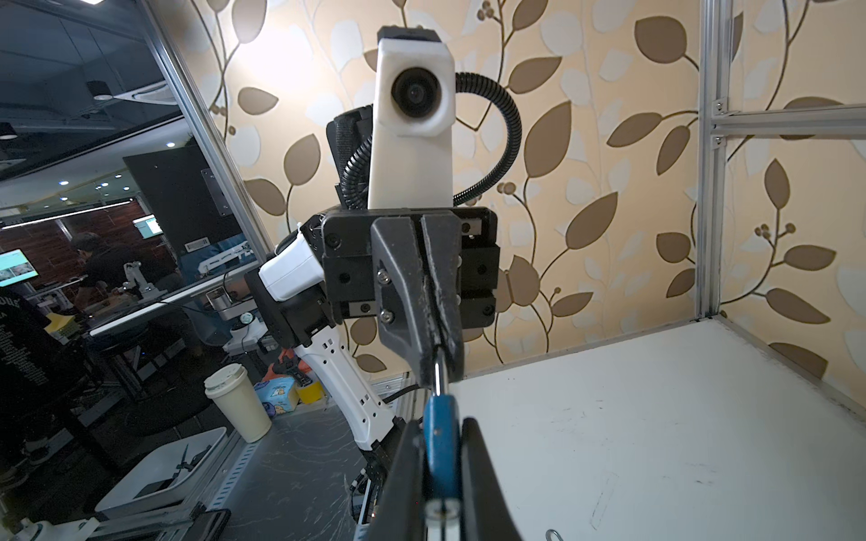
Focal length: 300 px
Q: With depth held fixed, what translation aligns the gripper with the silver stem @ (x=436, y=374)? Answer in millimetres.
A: 1 millimeter left, 12 millimeters up.
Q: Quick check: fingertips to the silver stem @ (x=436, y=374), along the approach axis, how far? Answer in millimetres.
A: 12 millimeters.
